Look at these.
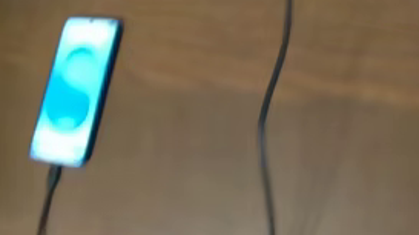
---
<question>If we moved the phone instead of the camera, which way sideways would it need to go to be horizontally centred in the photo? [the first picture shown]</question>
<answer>Right</answer>
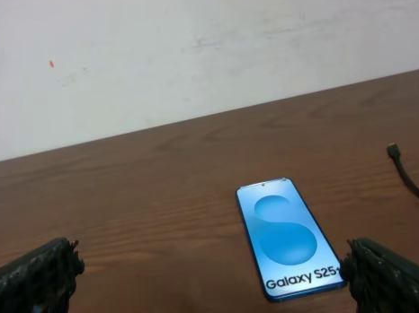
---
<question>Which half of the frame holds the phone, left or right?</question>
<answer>Right</answer>
